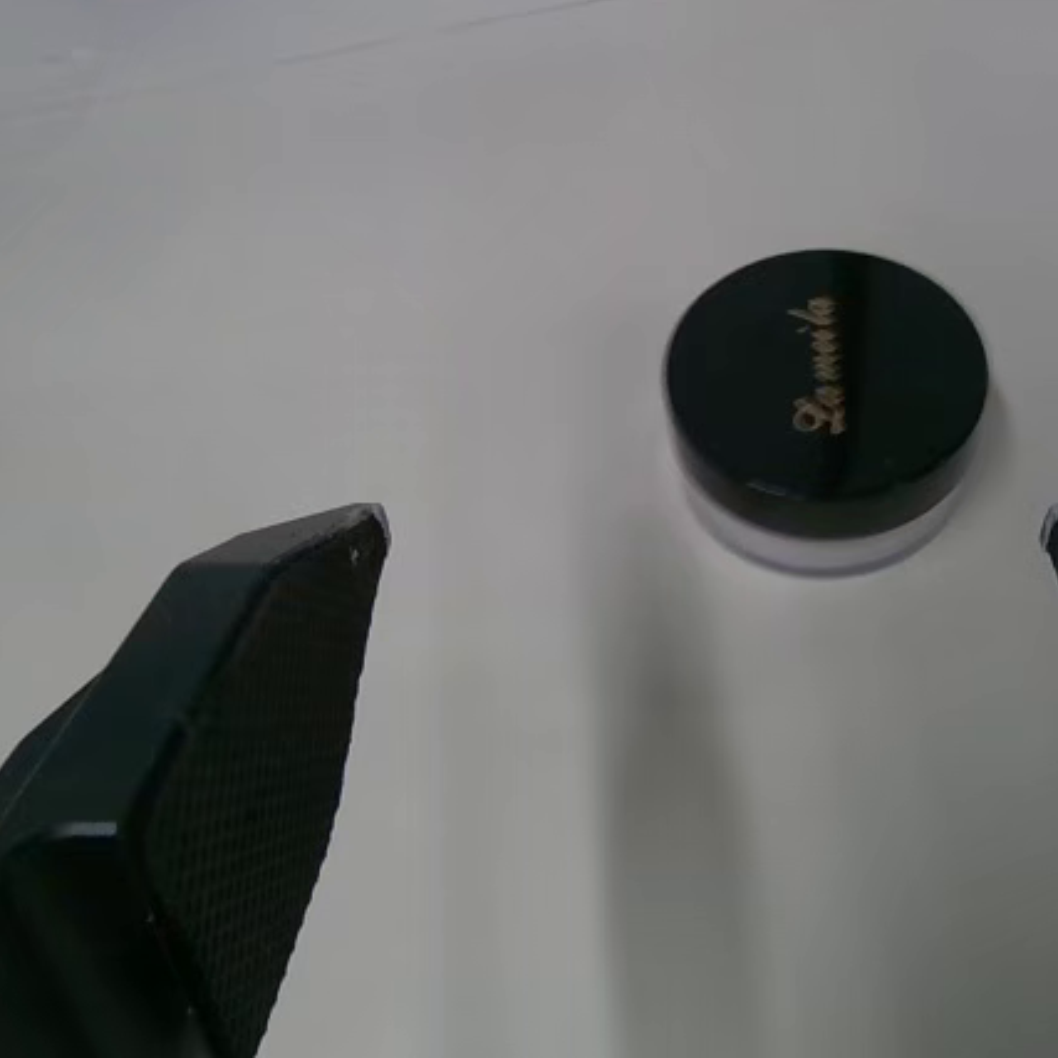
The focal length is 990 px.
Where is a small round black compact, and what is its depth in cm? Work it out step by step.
Pixel: (828, 375)
Endpoints: (826, 251), (826, 573)
Span in pixels = 573 − 251 = 322 px
Actual span ≈ 5.7 cm
Distance from the camera = focal length × actual span ÷ span in pixels = 990 × 5.7 ÷ 322 = 17.5 cm
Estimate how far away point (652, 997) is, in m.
0.132
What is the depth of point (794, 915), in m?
0.134
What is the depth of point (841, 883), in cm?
13.5
